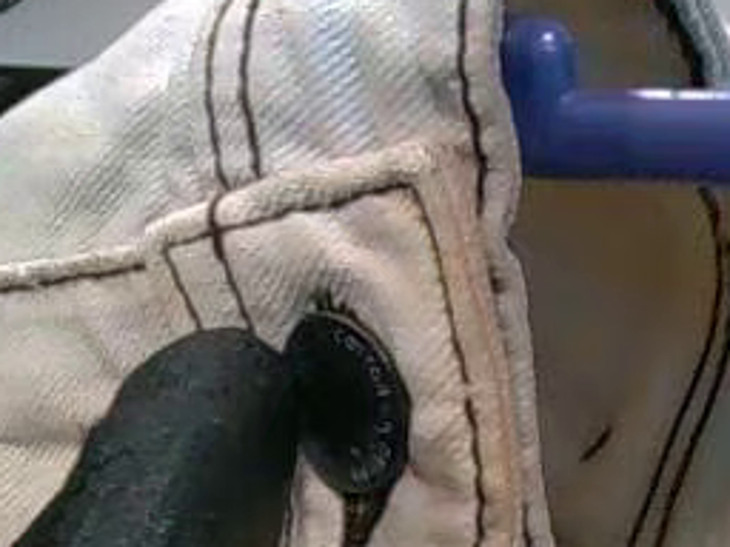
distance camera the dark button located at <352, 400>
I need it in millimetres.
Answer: ~96 mm
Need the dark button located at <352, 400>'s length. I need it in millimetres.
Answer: ~15 mm
